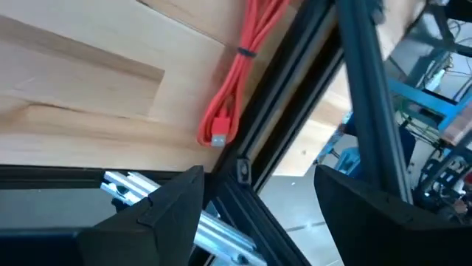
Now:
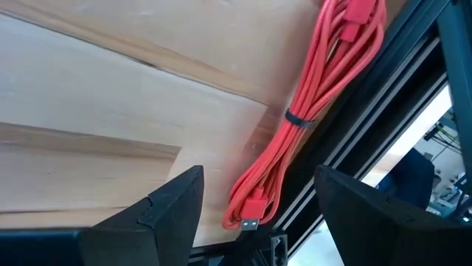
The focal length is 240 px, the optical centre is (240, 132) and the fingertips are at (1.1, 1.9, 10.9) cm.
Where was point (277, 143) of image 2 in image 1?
[232, 71]
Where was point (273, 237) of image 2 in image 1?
[238, 159]
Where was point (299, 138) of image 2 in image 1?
[247, 67]
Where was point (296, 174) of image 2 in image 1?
[253, 106]
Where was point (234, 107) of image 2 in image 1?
[201, 42]
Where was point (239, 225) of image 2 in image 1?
[210, 143]
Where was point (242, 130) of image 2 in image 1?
[208, 63]
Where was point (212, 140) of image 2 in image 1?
[186, 68]
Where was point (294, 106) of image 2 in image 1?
[241, 41]
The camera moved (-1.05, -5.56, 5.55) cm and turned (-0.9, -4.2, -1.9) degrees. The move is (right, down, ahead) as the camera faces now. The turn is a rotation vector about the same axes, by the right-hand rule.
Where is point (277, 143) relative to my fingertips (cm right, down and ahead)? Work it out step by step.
In image 1: (232, 71)
Lens distortion: small
Corrected for the turn = (232, 71) rotated by (0.9, 4.2, 1.9) degrees = (252, 67)
Disparity in y = 67 - 143 = -76 px
Pixels from centre = 67 - 132 = -65 px
Depth = (focal length * move down - pixels from centre * move ahead) / disparity = (240 * (-5.56) - (-65) * 5.55) / (-76) = (-1334.4 - (-360.75)) / (-76) = -973.65 / (-76) = 12.8 cm
Right of the camera = (x - centre x) * depth / focal length = (277 - 240) * 12.8 / 240 = 2.0 cm
Down from the camera = (y - centre y) * depth / focal length = (143 - 132) * 12.8 / 240 = 0.6 cm
From the fingertips = (right, down, depth) - fingertips = (2.0, 0.6, 12.8) - (1.1, 1.9, 10.9) = (0.9, -1.3, 1.9) cm
Between the fingers? no
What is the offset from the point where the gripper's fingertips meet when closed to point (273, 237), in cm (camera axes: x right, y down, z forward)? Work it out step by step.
In image 1: (238, 159)
Lens distortion: small
Corrected for the turn = (238, 159) rotated by (0.9, 4.2, 1.9) degrees = (255, 155)
Disparity in y = 155 - 237 = -82 px
Pixels from centre = 155 - 132 = 23 px
Depth = (focal length * move down - pixels from centre * move ahead) / disparity = (240 * (-5.56) - 23 * 5.55) / (-82) = (-1334.4 - 127.65) / (-82) = -1462.05 / (-82) = 17.8 cm
Right of the camera = (x - centre x) * depth / focal length = (273 - 240) * 17.8 / 240 = 2.4 cm
Down from the camera = (y - centre y) * depth / focal length = (237 - 132) * 17.8 / 240 = 7.8 cm
From the fingertips = (right, down, depth) - fingertips = (2.4, 7.8, 17.8) - (1.1, 1.9, 10.9) = (1.3, 5.9, 6.9) cm
Between the fingers? no
